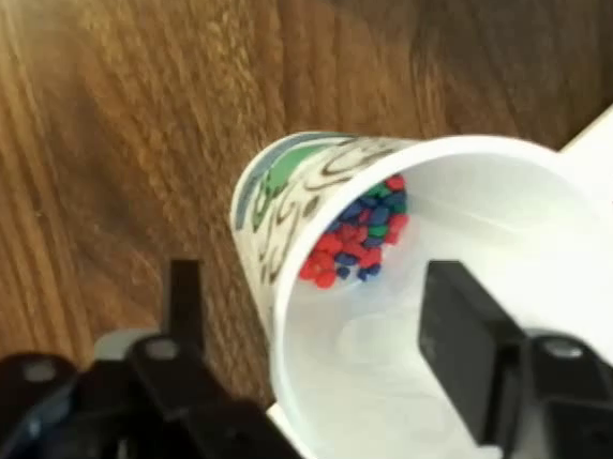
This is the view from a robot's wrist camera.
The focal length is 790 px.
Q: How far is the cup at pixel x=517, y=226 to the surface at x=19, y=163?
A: 6.2 inches
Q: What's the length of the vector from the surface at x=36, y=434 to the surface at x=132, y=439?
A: 0.7 inches
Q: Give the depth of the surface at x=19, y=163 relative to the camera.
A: 10.1 inches
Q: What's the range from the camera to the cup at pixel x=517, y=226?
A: 8.2 inches
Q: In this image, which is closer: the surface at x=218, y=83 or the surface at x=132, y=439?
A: the surface at x=132, y=439
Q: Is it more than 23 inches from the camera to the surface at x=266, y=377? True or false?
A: false
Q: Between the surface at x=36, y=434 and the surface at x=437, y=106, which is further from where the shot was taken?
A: the surface at x=437, y=106
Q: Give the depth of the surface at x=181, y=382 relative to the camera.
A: 4.5 inches
